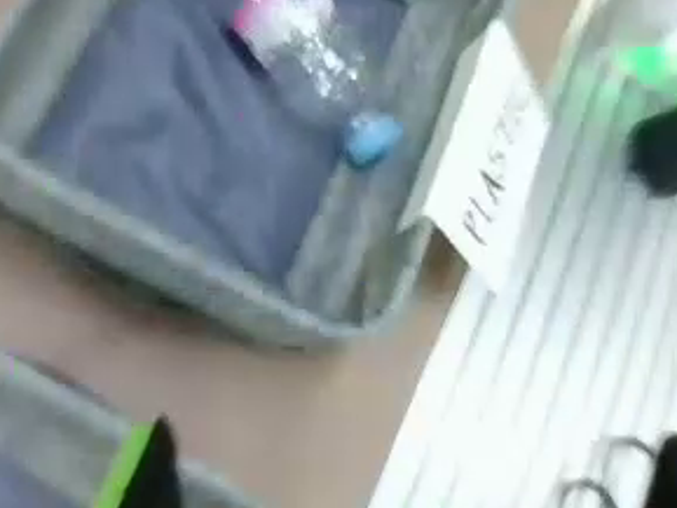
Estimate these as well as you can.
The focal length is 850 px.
depth of the point at (336, 183) (cm) = 49.5
Euclidean the point at (221, 169)–the point at (390, 263) (cm) = 11.2
lens-to-point at (111, 268) distance (cm) = 43.0
est. distance the point at (310, 499) to the point at (85, 335) (cm) = 15.3
